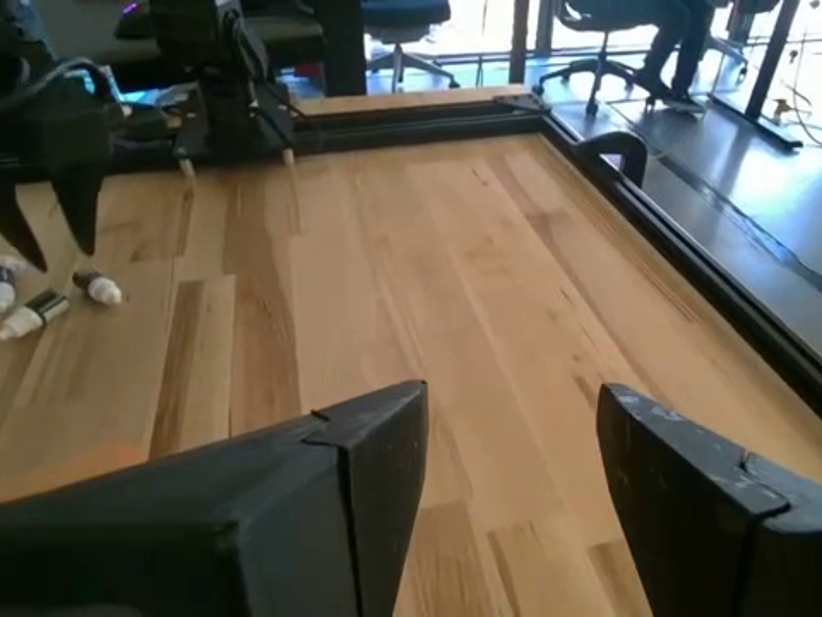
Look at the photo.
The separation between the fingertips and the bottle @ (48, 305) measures 43.6 cm.
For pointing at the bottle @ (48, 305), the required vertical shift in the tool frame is down.
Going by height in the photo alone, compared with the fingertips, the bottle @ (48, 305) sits higher.
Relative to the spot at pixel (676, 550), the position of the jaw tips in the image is higher.
